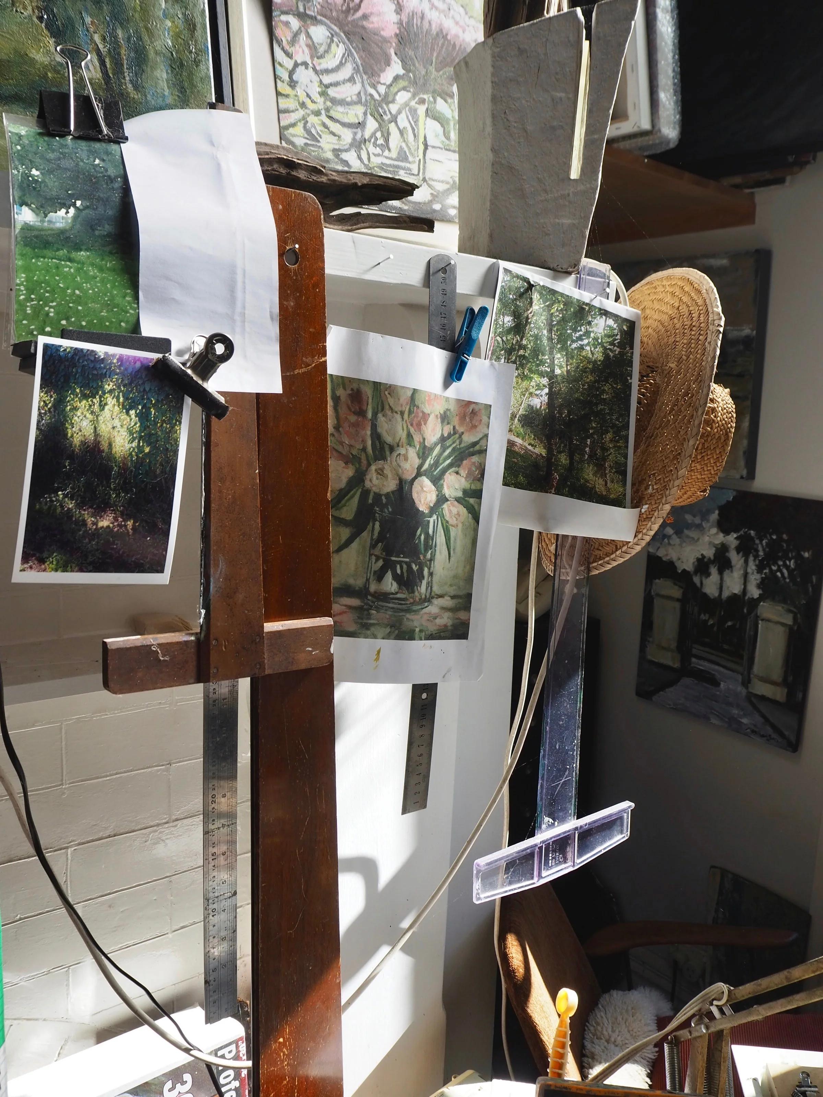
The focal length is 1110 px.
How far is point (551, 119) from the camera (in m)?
1.071
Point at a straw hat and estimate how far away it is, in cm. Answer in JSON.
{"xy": [672, 408], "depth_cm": 116.5}
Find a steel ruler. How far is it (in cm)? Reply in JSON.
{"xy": [428, 689], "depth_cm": 120.7}
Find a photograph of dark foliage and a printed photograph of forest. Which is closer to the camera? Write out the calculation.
Photograph of dark foliage: pixel (101, 465), depth ~ 82.4 cm
Printed photograph of forest: pixel (565, 392), depth ~ 116.0 cm
Comparison: 82.4 < 116.0
Closer to the camera: photograph of dark foliage
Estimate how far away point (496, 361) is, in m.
1.091
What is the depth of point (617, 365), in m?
1.186
